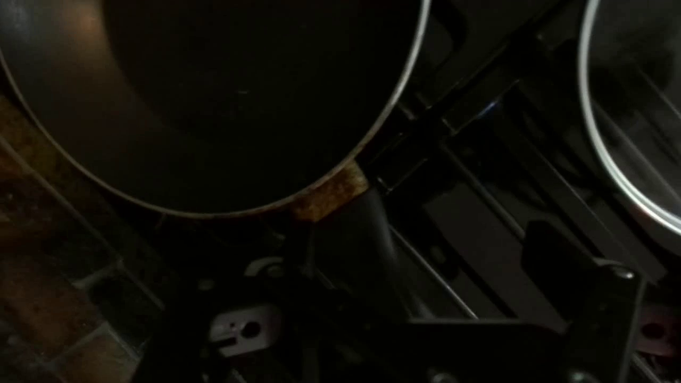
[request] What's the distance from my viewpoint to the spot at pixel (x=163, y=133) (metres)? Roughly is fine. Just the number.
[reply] 0.22
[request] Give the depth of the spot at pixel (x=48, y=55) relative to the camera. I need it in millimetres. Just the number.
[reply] 202
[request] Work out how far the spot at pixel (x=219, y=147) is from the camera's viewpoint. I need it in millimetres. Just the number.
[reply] 213
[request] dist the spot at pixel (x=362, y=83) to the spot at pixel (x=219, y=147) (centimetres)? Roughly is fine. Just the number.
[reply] 9
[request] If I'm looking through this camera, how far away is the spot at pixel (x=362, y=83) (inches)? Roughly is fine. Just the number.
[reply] 7
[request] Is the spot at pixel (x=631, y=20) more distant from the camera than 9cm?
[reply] yes
